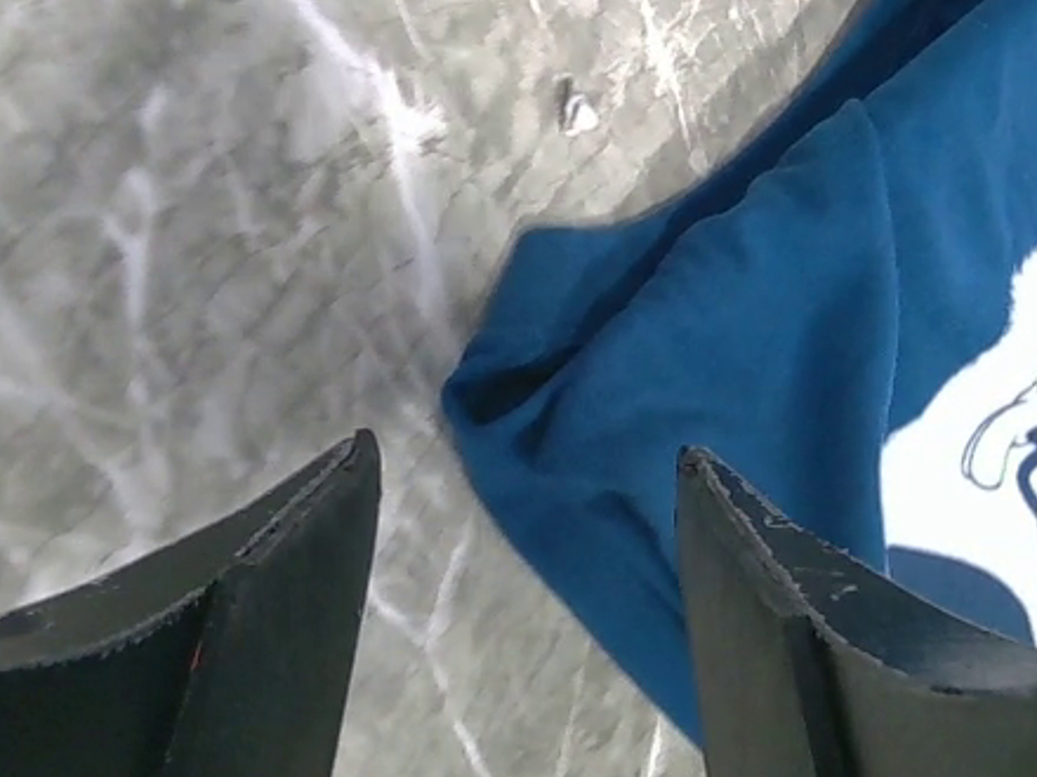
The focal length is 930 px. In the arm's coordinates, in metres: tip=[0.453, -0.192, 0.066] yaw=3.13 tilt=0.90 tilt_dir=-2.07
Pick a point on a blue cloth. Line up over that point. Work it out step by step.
Blue cloth: pixel (913, 311)
Going straight down, the gripper lands at: (409, 412)
Gap right in the image ≈ 0.116 m
Gap up in the image ≈ 0.020 m
Image right, in the arm's axes = (cos(yaw), sin(yaw)) = (cos(3.13), sin(3.13)) = (-1.000, 0.012)
Image up, in the arm's axes = (-sin(yaw), cos(yaw)) = (-0.012, -1.000)
Move = gap right × image right + gap up × image up = 0.116 × (-1.000, 0.012) + 0.020 × (-0.012, -1.000) = (-0.116, -0.019) m
New position = tip + move = (0.453, -0.192) + (-0.116, -0.019) = (0.337, -0.211) m
Distance to move = √((-0.116)² + (-0.019)²) = 0.118 m
Lined up to begin with (within 0.02 m)? 0.118 ≥ 0.02, so no
